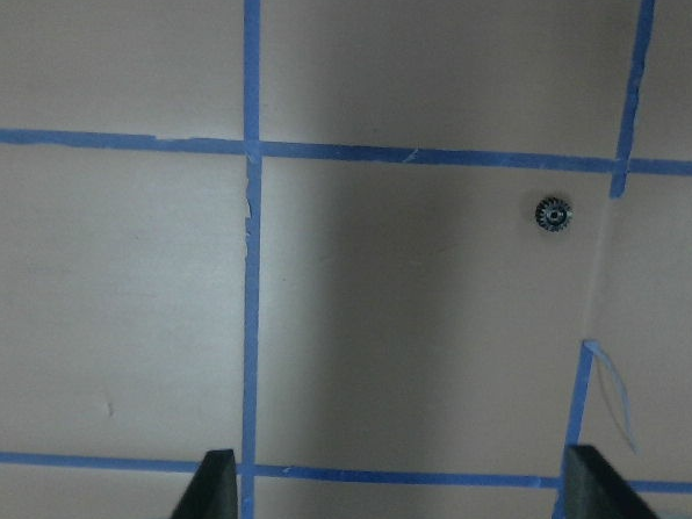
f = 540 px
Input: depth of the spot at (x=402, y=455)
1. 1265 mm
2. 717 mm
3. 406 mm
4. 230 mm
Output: 3
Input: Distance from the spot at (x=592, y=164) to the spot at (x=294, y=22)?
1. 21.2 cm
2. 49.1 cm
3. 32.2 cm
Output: 1
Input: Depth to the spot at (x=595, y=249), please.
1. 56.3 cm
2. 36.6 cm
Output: 2
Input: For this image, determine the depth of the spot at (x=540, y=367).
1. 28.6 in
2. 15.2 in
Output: 2
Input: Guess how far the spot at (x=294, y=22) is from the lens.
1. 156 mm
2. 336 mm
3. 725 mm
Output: 2
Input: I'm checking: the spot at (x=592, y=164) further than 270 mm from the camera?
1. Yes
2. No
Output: 1
